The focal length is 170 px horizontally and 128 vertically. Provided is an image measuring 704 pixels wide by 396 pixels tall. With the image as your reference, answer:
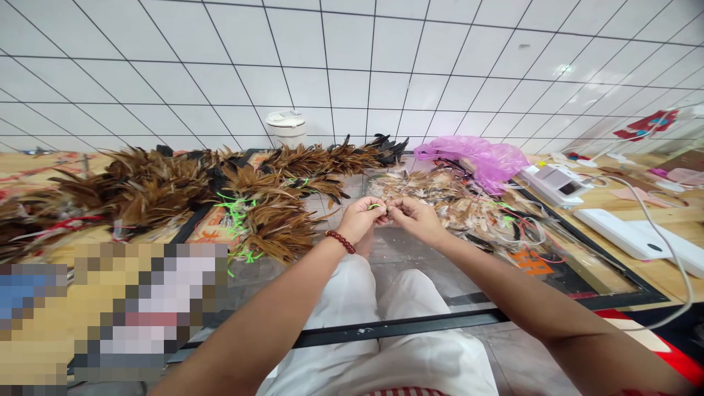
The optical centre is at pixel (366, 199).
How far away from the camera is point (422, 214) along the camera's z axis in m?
0.285

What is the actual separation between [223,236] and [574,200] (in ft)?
2.649

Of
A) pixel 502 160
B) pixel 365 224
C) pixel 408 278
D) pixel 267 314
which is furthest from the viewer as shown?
pixel 408 278

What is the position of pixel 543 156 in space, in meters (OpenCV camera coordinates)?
(0.702, -0.226, 0.689)

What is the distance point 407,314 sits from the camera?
406 millimetres

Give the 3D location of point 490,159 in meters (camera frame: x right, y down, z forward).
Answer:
(0.326, -0.141, 0.456)

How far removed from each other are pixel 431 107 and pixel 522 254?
0.519 meters

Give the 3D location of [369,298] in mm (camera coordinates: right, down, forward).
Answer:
(7, 328, 437)

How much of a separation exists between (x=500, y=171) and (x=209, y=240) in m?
0.670

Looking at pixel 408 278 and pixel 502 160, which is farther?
pixel 408 278

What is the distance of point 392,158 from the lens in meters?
0.498

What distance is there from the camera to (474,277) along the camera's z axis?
25.9 cm

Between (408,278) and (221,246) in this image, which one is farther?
(408,278)

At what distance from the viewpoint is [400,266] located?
1.060 meters

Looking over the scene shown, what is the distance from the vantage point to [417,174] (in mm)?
454

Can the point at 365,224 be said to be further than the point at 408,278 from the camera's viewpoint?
No

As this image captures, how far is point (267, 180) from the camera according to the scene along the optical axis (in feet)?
1.023

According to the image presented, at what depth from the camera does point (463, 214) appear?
37.6cm

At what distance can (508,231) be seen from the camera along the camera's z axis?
1.209 feet

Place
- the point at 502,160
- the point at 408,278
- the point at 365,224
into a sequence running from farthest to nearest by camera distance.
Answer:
1. the point at 408,278
2. the point at 502,160
3. the point at 365,224

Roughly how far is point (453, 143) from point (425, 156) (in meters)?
0.097

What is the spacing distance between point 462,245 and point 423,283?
366 millimetres

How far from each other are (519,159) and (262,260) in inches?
26.33
